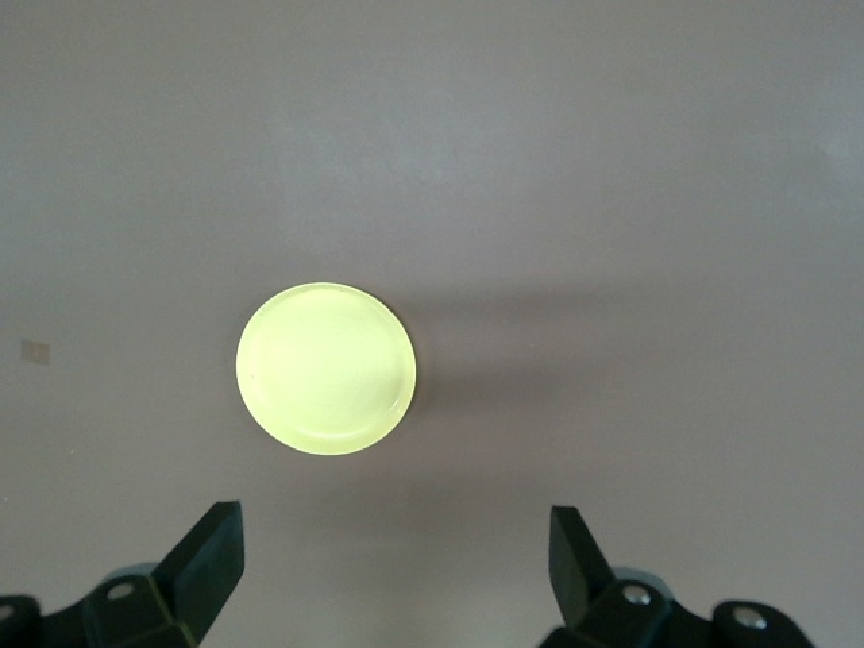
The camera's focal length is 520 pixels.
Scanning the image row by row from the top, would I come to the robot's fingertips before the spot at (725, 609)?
Yes.
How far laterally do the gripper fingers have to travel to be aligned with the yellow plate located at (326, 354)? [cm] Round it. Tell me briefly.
Something like 10 cm left.
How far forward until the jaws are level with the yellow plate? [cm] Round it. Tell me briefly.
39 cm from the fingertips.
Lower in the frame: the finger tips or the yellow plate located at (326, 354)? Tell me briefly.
The finger tips are lower in the frame.
